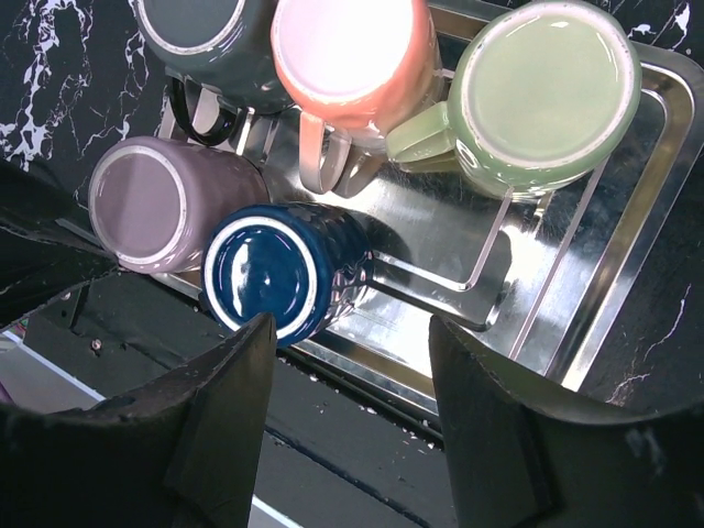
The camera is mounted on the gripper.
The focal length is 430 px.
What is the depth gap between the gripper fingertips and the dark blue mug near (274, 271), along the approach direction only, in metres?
That'd be 0.070 metres.
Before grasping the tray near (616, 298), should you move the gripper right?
yes
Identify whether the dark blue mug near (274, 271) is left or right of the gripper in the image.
Left, I think.
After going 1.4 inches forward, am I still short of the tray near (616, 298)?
yes
